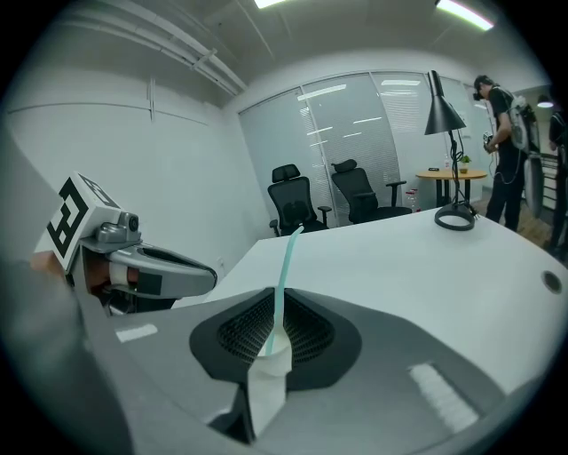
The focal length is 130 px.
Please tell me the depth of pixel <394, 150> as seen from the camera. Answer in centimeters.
Looks like 140.3 centimeters.
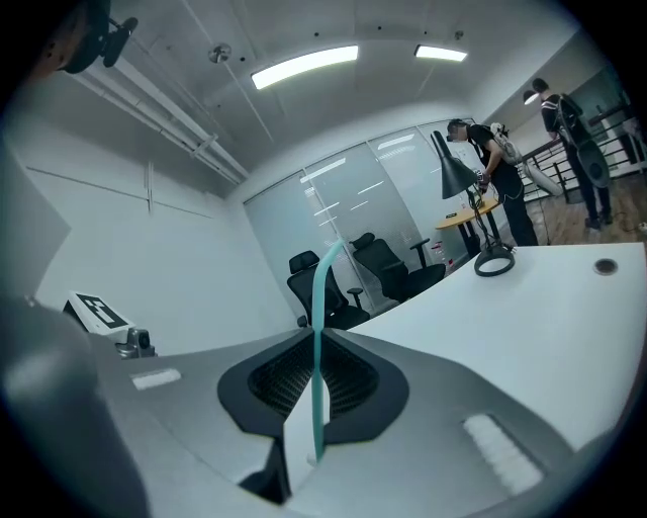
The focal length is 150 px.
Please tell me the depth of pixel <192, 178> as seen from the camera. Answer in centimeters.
Looks like 156.0 centimeters.
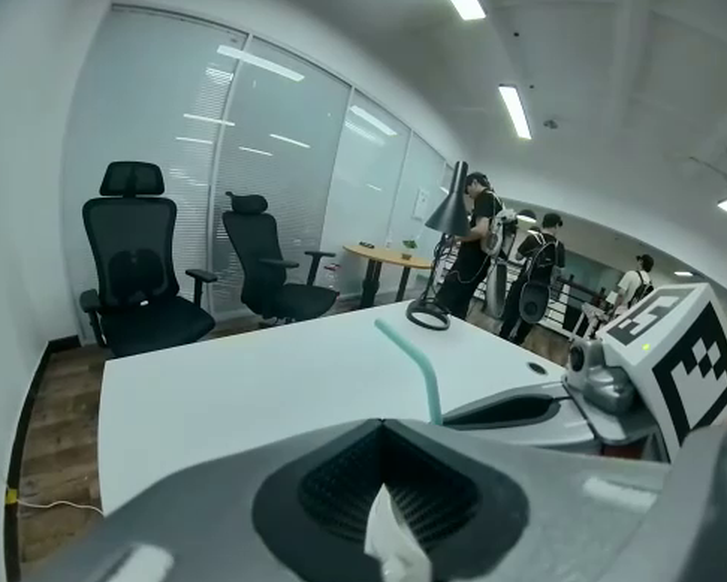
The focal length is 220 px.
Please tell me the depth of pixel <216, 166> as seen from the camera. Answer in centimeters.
Looks like 139.8 centimeters.
